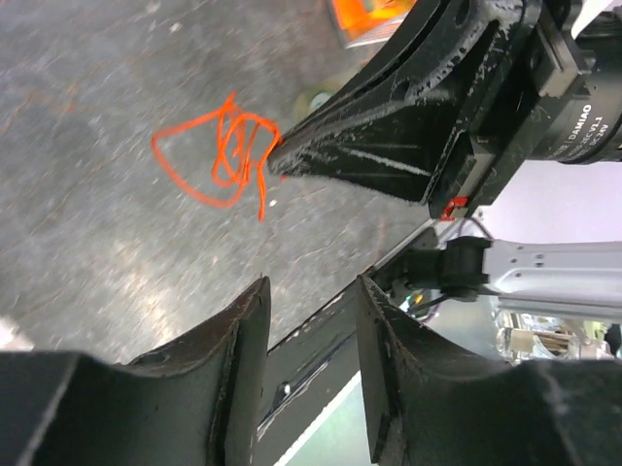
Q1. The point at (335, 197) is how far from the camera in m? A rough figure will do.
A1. 0.52 m

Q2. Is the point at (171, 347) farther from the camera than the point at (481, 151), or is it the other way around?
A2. the point at (481, 151)

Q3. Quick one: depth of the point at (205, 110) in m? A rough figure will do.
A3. 0.39 m

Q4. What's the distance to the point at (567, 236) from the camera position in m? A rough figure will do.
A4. 0.75 m

